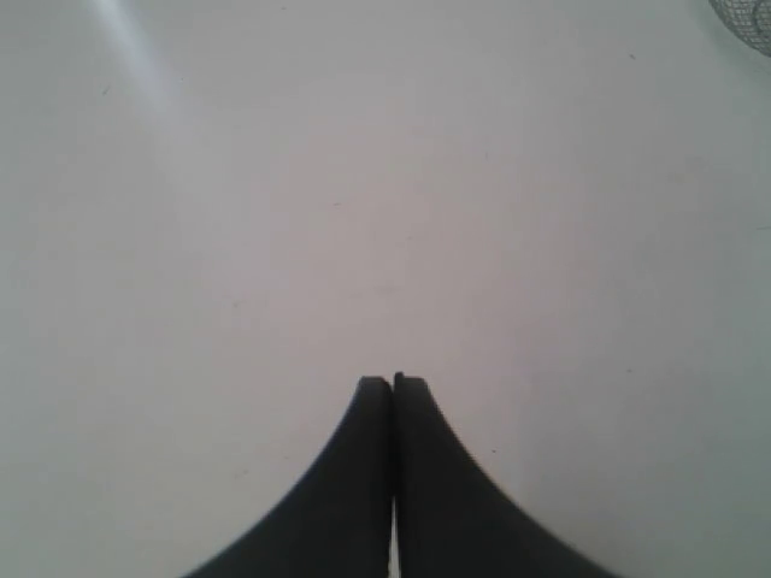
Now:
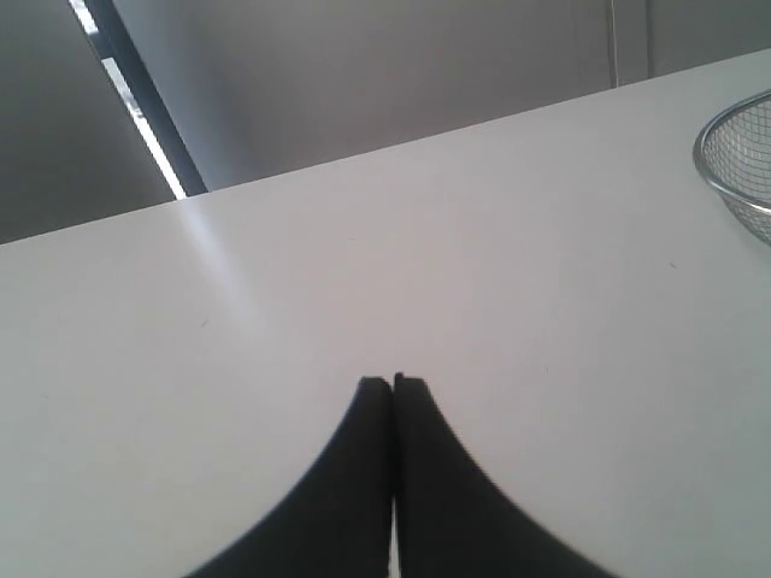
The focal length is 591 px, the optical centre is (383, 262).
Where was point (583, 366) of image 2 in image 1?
[523, 154]
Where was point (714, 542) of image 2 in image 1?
[628, 317]
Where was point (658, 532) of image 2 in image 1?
[574, 307]
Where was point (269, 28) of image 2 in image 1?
out of view
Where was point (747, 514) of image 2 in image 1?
[663, 294]
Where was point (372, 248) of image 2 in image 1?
[306, 19]
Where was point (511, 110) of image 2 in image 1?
out of view
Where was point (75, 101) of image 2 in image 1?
out of view
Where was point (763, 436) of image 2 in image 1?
[692, 225]
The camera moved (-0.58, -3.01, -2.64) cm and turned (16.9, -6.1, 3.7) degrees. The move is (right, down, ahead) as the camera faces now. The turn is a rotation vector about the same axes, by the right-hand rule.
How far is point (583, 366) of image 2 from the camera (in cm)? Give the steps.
Match in image 1: (523, 154)
Lens distortion: small
With the camera's turn undone = (523, 154) rotated by (-16.9, 6.1, -3.7) degrees = (588, 318)
Shift in y = 318 - 366 = -48 px
Pixels from centre = 318 - 262 = 56 px
Depth = (focal length × move down - pixels from centre × move ahead) / shift = (591 × (-3.01) - 56 × (-2.64)) / (-48) = (-1778.91 - (-147.84)) / (-48) = -1631.07 / (-48) = 34.0 cm
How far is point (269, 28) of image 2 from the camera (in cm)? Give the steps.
Match in image 1: out of view, so can't triangulate
Depth ≈ 90.1 cm
